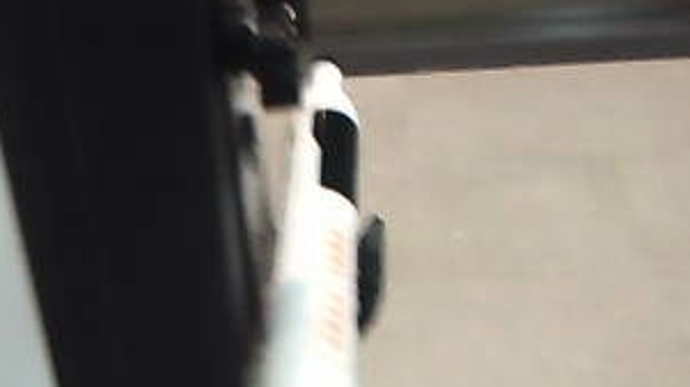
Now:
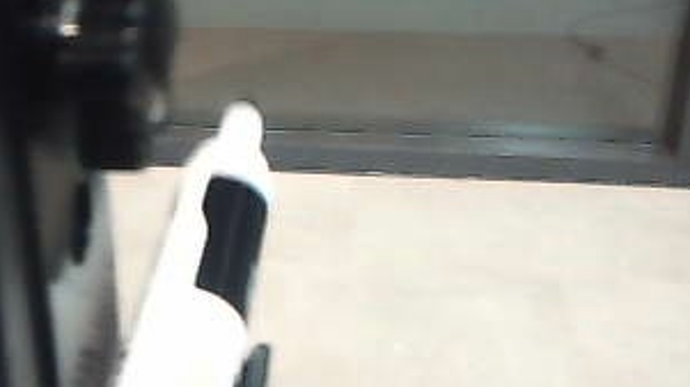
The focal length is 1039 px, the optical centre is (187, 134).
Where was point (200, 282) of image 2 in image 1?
[322, 184]
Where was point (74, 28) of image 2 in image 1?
[256, 26]
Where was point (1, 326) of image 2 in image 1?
[219, 213]
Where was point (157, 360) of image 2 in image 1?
[306, 233]
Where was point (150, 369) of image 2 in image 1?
[303, 239]
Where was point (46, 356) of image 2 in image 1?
[242, 232]
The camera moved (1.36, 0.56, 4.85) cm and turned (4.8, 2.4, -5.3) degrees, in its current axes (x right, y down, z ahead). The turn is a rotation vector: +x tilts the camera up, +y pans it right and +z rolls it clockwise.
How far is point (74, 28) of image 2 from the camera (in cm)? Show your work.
Same point in image 1: (256, 26)
Lens distortion: small
Corrected for the turn = (256, 26) rotated by (-4.8, -2.4, 5.3) degrees = (218, 118)
Disparity in x = 218 - 74 = 144 px
Pixels from centre = 218 - 187 = 31 px
Depth = (focal length * move right - pixels from centre * move ahead) / disparity = (1039 * 1.36 - 31 * 4.85) / 144 = (1413.04 - 150.35) / 144 = 1262.69 / 144 = 8.8 cm
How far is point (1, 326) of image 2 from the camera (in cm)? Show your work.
Same point in image 1: (219, 213)
Lens distortion: small
Corrected for the turn = (219, 213) rotated by (-4.8, -2.4, 5.3) degrees = (164, 302)
Disparity in x = 164 - 1 = 163 px
Pixels from centre = 164 - 187 = -23 px
Depth = (focal length * move right - pixels from centre * move ahead) / disparity = (1039 * 1.36 - (-23) * 4.85) / 163 = (1413.04 - (-111.55)) / 163 = 1524.59 / 163 = 9.4 cm
